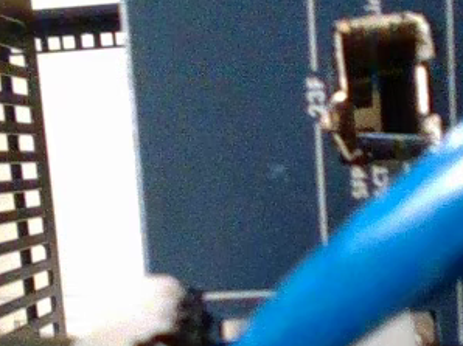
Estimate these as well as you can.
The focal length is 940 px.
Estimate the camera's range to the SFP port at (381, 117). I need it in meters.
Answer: 0.118 m or so.
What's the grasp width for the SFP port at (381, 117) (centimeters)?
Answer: About 1.1 cm, judging by the image.
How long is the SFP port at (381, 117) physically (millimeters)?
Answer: Approximately 17 mm.
